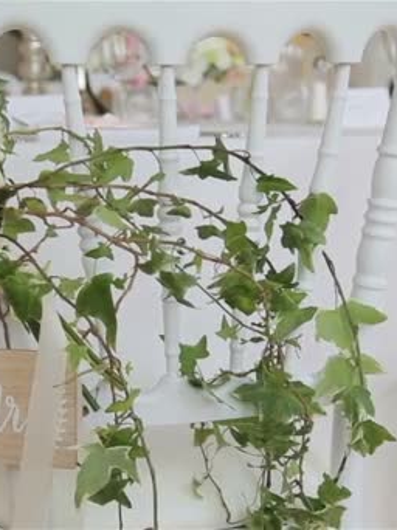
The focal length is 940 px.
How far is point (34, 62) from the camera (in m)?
2.041
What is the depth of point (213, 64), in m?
1.756
